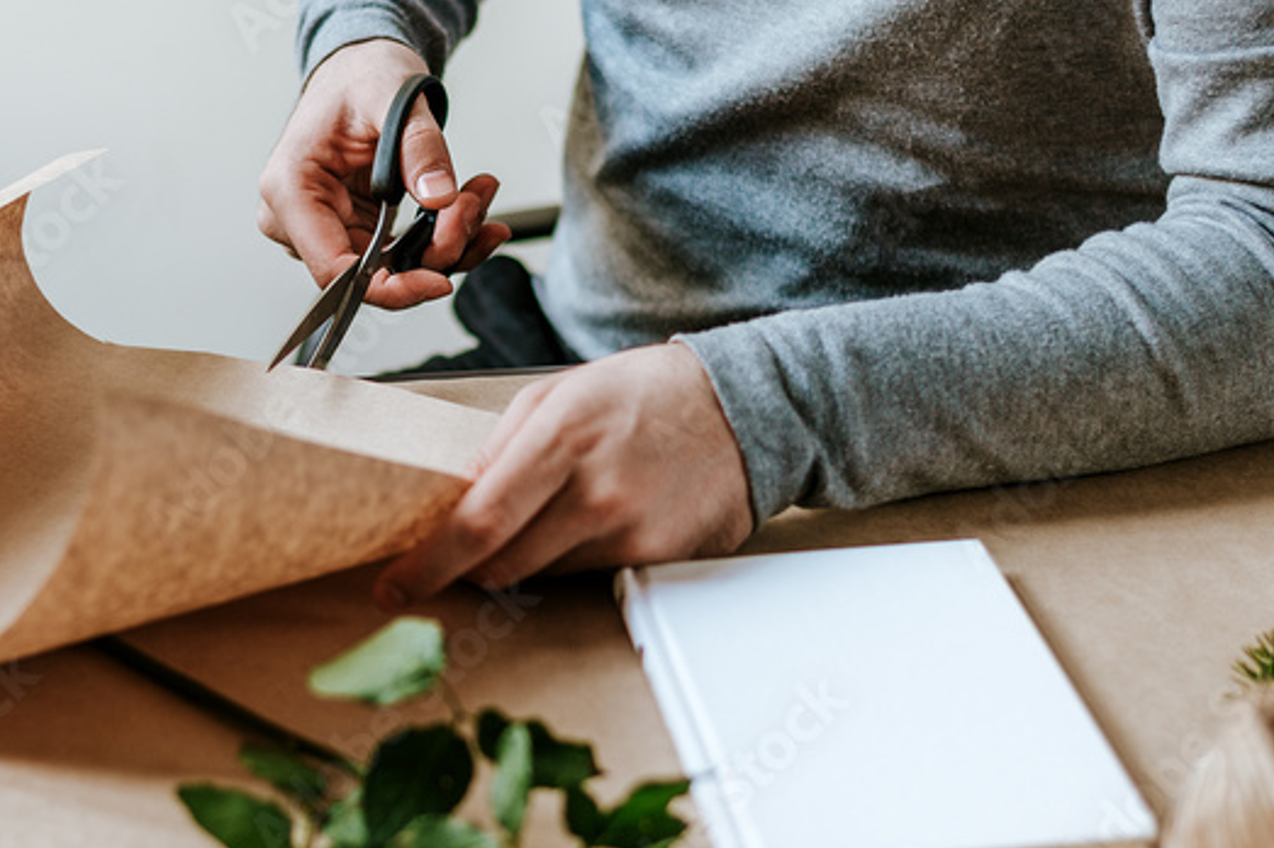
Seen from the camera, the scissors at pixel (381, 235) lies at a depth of 103.1 cm.
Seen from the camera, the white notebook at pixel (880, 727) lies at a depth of 74.8 cm.
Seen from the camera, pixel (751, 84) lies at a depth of 112.8 cm.
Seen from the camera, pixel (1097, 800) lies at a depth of 71.8 cm.
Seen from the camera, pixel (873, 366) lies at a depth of 88.3 cm.
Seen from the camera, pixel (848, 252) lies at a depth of 113.7 cm.
